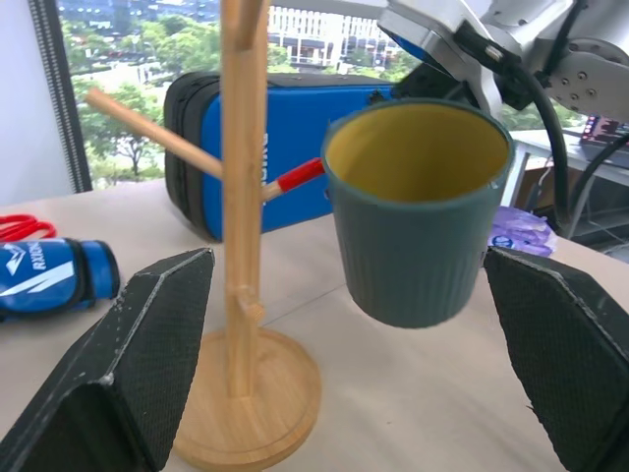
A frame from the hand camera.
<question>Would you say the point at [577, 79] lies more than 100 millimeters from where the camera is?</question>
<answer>Yes</answer>
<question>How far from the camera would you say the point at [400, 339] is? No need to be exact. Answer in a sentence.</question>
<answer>The z-distance from the camera to the point at [400, 339] is 360 millimeters.</answer>
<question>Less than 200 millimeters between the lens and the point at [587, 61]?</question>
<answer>No</answer>
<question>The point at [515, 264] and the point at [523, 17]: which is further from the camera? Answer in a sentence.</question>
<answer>Given the point at [515, 264] and the point at [523, 17], the farther one from the lens is the point at [523, 17].</answer>
